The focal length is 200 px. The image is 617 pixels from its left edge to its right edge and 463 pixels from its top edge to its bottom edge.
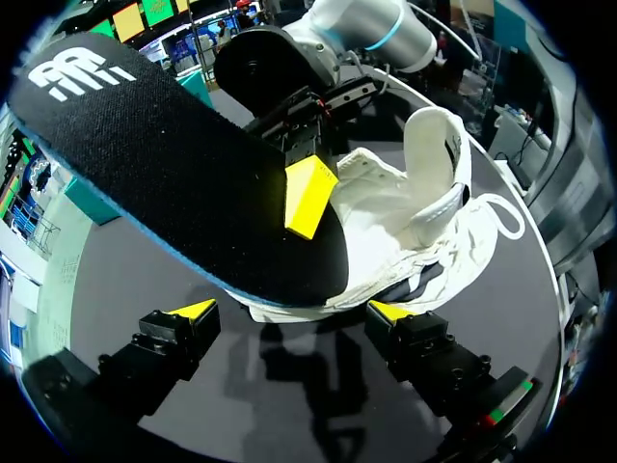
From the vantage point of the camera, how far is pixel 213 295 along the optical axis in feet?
0.687

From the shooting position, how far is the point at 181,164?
0.201ft

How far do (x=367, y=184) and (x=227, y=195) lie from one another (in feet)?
0.330

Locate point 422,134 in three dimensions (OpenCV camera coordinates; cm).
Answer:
(6.7, -5.2, 8.8)

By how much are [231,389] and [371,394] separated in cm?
13.8

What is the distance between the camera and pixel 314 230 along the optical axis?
109 millimetres

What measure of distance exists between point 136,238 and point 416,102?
71.8 cm

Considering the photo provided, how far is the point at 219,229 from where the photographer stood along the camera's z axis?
2.78 inches

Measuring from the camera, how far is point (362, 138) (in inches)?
12.77

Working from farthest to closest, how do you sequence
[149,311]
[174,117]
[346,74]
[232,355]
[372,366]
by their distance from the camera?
[346,74] > [149,311] > [232,355] > [372,366] > [174,117]

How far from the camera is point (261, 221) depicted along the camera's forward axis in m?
0.088

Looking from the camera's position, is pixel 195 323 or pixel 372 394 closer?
pixel 195 323

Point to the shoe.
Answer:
(424, 222)

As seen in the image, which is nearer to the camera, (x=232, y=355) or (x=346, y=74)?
(x=232, y=355)

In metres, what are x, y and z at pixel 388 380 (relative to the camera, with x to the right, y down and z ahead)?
(0.083, 0.143, 0.141)

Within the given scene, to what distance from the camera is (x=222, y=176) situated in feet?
0.246

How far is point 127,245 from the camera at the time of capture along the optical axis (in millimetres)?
270

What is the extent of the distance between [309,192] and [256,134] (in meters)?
0.090
